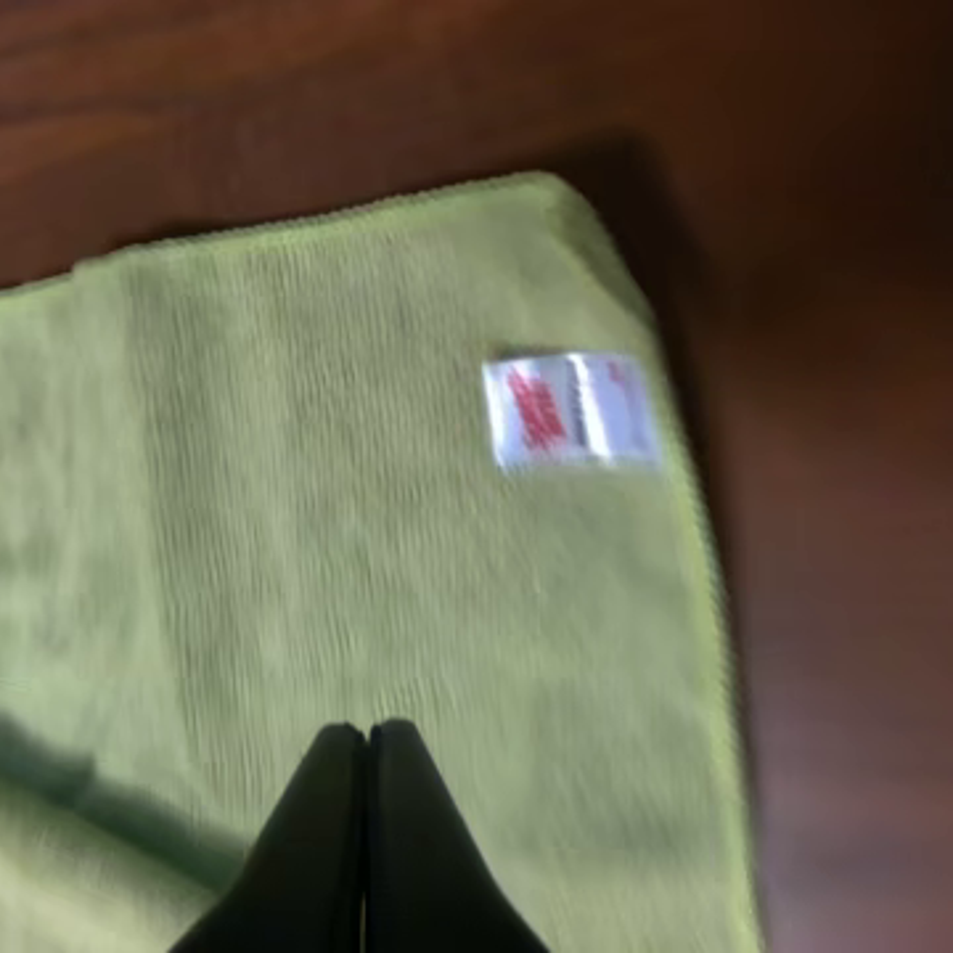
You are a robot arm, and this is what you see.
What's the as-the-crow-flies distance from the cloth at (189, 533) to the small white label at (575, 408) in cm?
10
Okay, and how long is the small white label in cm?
3
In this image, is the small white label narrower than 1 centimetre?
No
